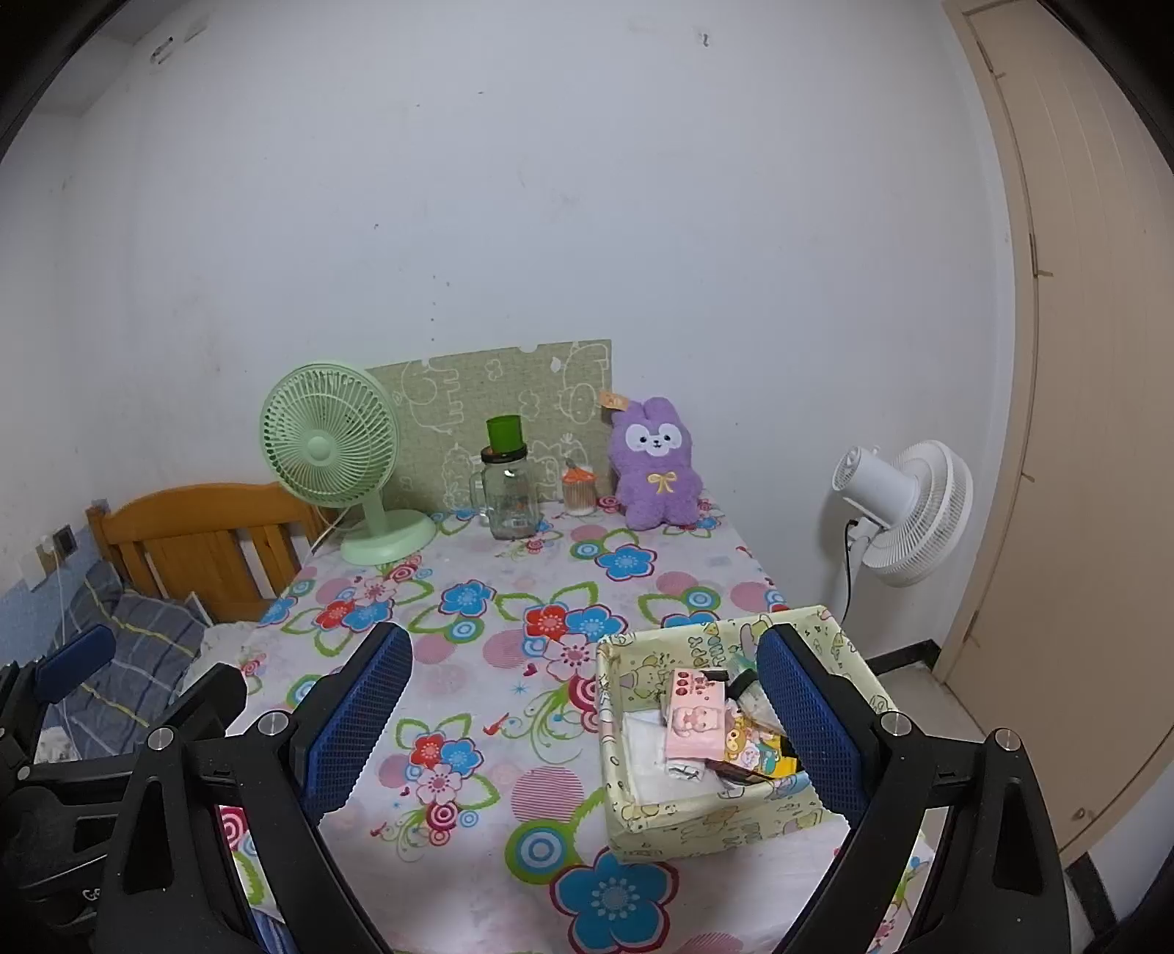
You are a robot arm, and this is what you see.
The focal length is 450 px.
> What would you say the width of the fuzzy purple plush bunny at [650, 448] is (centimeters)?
12.2
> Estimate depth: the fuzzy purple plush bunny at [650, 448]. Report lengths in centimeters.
69.4
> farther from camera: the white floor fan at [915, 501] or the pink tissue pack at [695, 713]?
white floor fan
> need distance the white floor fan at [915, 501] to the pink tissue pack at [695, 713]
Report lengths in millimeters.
649
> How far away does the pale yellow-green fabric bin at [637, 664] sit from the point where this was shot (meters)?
0.338
